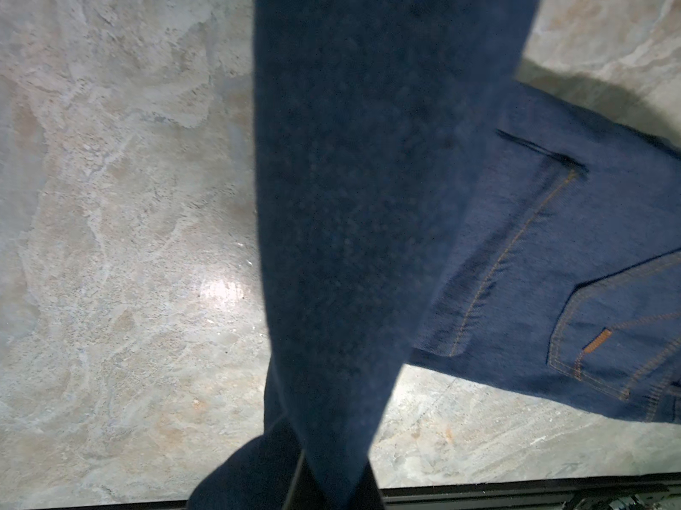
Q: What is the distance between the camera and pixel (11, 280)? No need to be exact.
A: approximately 18 centimetres
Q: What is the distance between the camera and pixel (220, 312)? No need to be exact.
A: approximately 22 centimetres
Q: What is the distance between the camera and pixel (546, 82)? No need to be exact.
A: approximately 20 centimetres
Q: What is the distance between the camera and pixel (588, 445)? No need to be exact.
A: approximately 41 centimetres
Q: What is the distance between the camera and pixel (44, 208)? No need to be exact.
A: approximately 17 centimetres
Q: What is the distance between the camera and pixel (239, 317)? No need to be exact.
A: approximately 23 centimetres
